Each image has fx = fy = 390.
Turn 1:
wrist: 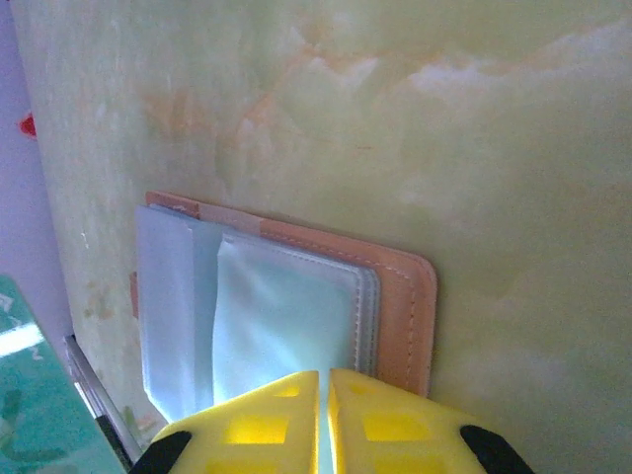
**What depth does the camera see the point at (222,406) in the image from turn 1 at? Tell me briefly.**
Roughly 7.3 centimeters from the viewpoint.

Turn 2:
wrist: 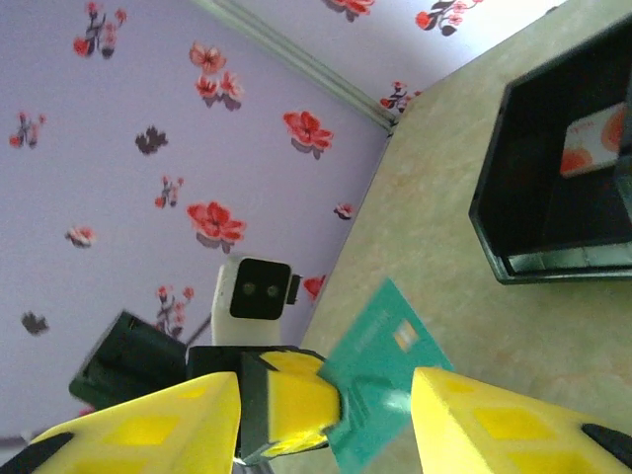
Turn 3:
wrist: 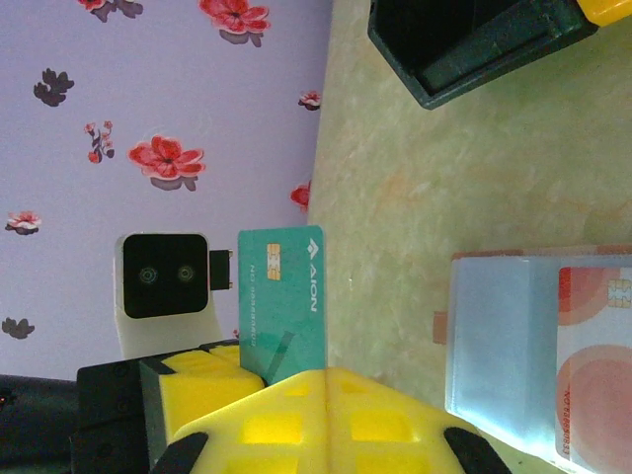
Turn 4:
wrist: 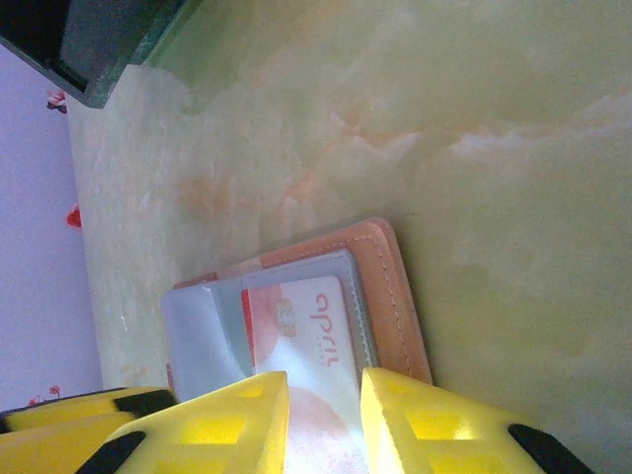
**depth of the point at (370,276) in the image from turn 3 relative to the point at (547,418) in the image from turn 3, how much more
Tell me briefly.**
20.6 centimeters farther.

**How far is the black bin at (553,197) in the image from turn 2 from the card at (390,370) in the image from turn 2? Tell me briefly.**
26.4 centimeters

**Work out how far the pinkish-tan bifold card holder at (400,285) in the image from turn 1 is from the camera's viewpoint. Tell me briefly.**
I'd say 8.2 centimeters.

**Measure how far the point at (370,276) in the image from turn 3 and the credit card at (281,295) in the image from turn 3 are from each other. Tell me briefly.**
28.1 centimeters or so.

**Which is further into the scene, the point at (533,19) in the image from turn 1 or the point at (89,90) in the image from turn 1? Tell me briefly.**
The point at (89,90) in the image from turn 1, I'd say.

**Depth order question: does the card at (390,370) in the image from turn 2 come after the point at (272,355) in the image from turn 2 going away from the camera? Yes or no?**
No

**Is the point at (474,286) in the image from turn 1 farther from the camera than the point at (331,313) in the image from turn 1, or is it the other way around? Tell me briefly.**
The point at (331,313) in the image from turn 1 is further away.

